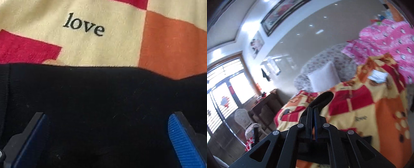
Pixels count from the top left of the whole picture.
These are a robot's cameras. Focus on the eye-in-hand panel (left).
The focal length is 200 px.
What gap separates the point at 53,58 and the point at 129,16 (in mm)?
122

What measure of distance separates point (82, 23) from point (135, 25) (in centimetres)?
7.1

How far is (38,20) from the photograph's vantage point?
9.38 inches

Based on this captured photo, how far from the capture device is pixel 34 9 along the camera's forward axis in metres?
0.239

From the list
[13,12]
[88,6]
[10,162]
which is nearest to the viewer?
[10,162]

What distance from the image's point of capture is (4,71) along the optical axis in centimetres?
15.5

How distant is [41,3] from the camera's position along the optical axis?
243 millimetres

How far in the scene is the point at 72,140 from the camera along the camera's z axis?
14.1cm

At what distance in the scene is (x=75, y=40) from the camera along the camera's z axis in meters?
0.234

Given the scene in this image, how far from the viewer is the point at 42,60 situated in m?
0.209

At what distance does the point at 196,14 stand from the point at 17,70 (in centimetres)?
26.7

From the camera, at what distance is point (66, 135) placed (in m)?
0.141

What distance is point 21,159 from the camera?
7.7cm

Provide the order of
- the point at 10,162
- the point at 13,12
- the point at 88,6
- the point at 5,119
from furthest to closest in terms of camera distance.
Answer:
the point at 88,6, the point at 13,12, the point at 5,119, the point at 10,162

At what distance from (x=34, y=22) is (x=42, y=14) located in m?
0.016

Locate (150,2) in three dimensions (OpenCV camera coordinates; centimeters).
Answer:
(7.0, -12.0, 26.7)

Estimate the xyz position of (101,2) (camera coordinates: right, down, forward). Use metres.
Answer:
(-0.003, -0.113, 0.259)

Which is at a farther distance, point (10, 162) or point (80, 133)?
point (80, 133)

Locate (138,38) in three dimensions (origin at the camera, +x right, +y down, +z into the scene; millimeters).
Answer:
(46, -60, 250)

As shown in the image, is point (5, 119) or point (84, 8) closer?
point (5, 119)

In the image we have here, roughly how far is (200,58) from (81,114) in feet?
0.642

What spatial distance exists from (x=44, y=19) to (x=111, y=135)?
17.7cm

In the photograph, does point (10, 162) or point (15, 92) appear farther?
point (15, 92)
